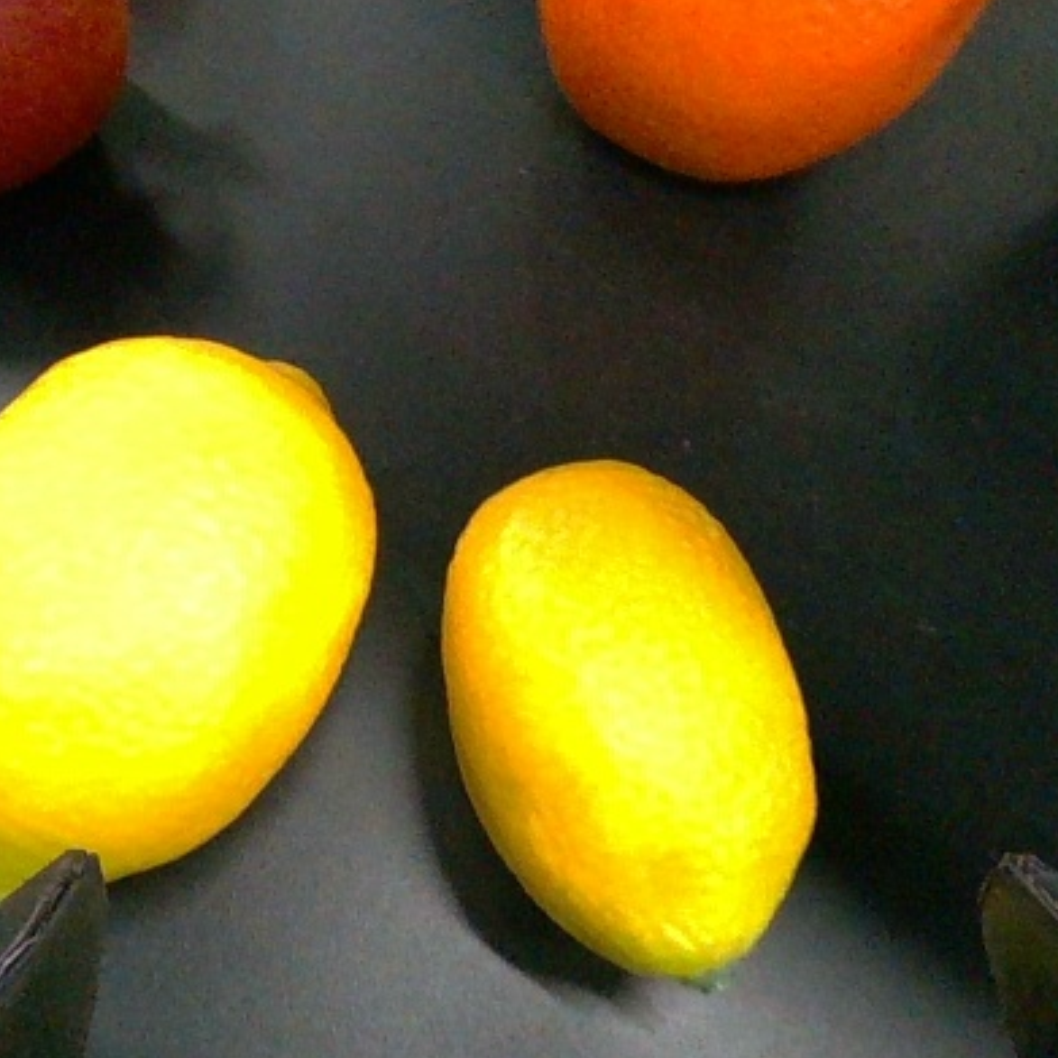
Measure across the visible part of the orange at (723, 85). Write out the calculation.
Real span ~ 7.5 cm
Edge pixels: (561, 85), (929, 85)
Span in pixels = 929 - 561 = 368 px
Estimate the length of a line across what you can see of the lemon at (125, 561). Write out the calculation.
Real span ~ 7.3 cm
Edge pixels: (90, 351), (175, 858)
Span in pixels = sqrt((175 - 90)**2 + (858 - 351)**2) = 514 px
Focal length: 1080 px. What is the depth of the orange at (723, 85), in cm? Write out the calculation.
Depth = focal length * real span / span in pixels = 1080 * 7.5 / 368 = 22.0 cm
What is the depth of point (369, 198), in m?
0.240
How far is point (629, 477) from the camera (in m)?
0.164
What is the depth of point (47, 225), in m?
0.229
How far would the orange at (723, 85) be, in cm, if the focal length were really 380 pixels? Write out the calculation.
Depth = focal length * real span / span in pixels = 380 * 7.5 / 368 = 7.7 cm
